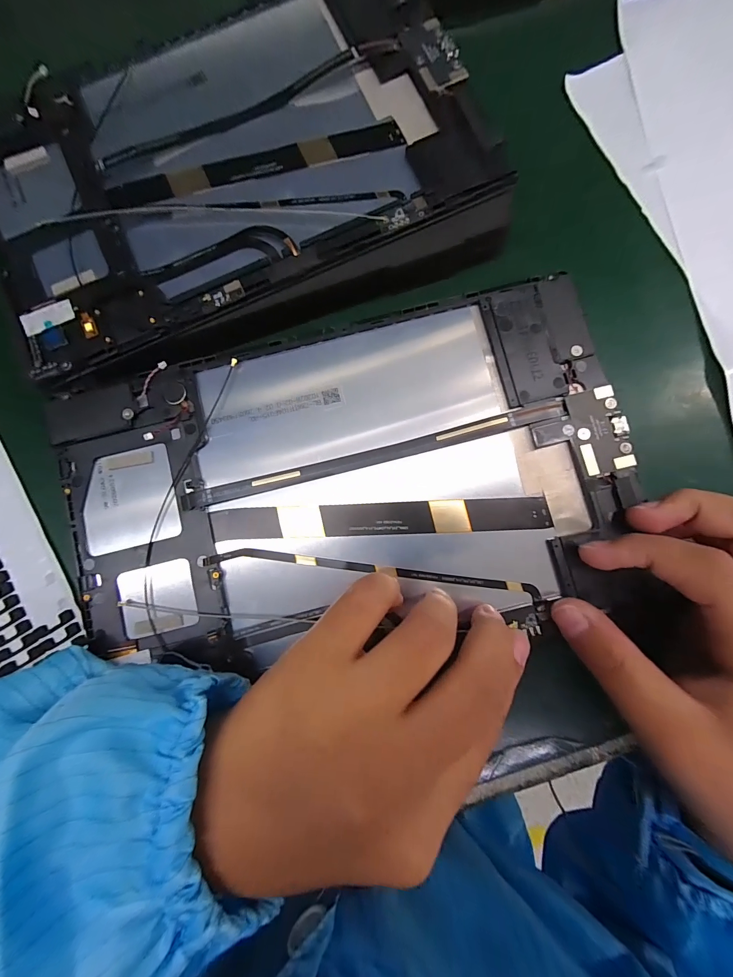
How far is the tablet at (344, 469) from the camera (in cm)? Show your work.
Edges: (78, 558), (629, 431)
Real size ≈ 24.4 cm
Size in the image = √((629 - 78)² + (558 - 431)²) = 565 px
Focal length ≈ 350 px
Distance = focal length · real size / size in the image = 350 · 24.4 / 565 = 15.1 cm
